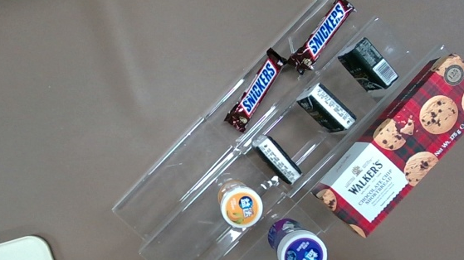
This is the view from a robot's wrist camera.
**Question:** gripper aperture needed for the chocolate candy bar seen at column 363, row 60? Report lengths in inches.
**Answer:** 1.9 in

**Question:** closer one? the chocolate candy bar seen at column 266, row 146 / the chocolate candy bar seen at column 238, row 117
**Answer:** the chocolate candy bar seen at column 266, row 146

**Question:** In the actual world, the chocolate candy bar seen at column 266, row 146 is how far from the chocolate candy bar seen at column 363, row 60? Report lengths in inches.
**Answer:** 6.6 in

